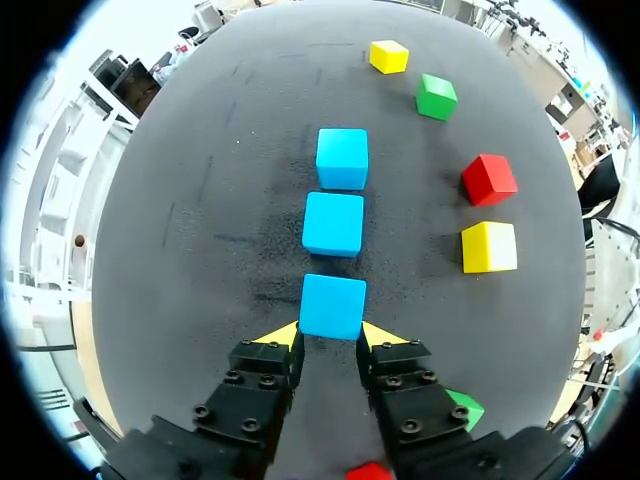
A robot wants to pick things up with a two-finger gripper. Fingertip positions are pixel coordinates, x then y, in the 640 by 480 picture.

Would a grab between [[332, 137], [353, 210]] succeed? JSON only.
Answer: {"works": false, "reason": "blocked"}

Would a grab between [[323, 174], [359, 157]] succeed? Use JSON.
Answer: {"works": false, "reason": "too_narrow"}

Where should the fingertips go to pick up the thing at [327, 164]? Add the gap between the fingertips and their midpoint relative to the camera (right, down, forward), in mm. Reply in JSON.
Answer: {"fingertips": [[304, 167], [379, 168]], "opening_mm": 52, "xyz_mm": [9, -54, 138]}

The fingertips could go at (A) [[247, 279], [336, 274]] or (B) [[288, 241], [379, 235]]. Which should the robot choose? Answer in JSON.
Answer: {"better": "B", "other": "slips"}

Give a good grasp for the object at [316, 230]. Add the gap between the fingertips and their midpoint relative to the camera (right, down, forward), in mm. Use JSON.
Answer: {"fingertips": [[292, 229], [376, 232]], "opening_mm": 52, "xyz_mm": [3, -9, 131]}

